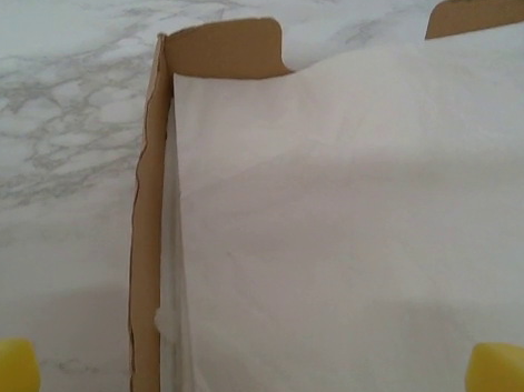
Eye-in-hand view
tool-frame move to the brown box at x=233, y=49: left: 0.4 inches, up: 1.8 inches, forward: 6.5 inches
